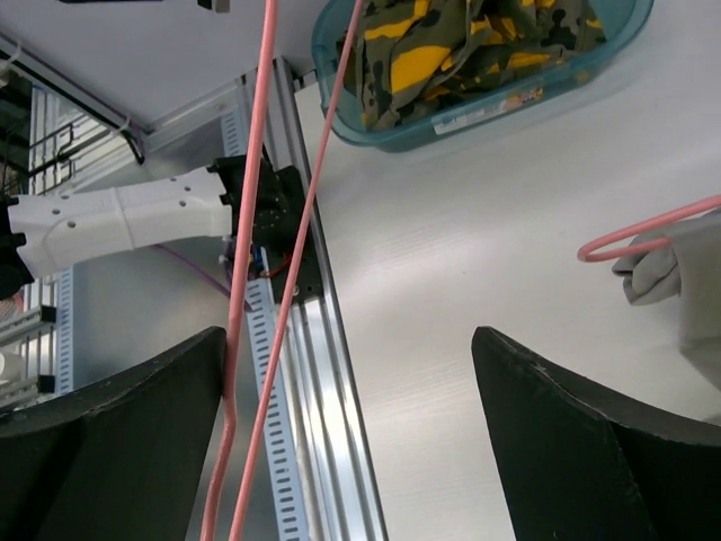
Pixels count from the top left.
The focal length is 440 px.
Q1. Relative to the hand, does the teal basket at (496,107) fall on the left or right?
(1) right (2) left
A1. 1

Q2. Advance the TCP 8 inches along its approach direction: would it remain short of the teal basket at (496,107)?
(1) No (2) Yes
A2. 2

